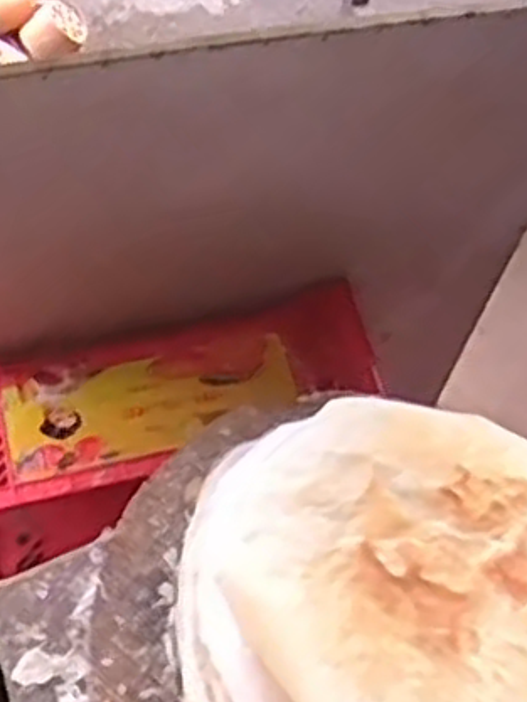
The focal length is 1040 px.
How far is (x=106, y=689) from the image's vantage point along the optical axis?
83.7 cm

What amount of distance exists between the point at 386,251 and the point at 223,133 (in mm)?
288

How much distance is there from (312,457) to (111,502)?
51.7 cm

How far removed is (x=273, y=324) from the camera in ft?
3.996

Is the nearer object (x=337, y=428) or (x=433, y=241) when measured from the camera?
(x=337, y=428)

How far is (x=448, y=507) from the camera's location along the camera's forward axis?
0.896 metres

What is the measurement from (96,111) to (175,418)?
371 mm

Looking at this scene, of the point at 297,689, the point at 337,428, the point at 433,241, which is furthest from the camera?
the point at 433,241

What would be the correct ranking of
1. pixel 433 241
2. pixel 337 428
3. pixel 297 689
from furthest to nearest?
pixel 433 241
pixel 337 428
pixel 297 689

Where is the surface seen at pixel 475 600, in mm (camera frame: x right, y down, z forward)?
(168, 198, 860)

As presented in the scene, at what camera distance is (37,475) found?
1069 mm

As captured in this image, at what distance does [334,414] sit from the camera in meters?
0.934

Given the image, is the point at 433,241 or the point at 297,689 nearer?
the point at 297,689

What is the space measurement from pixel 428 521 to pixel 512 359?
1.091m

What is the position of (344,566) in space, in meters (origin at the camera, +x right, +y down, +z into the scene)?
(0.063, 0.172, 0.856)

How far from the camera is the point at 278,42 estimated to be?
84.5cm

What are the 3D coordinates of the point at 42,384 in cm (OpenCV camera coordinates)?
(-24.3, 3.6, 112.6)

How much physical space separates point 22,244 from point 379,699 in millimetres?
545

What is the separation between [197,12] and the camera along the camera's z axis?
92.91 inches

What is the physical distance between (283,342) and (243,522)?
0.393m

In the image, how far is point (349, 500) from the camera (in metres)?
0.884

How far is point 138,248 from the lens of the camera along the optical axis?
1.110 metres
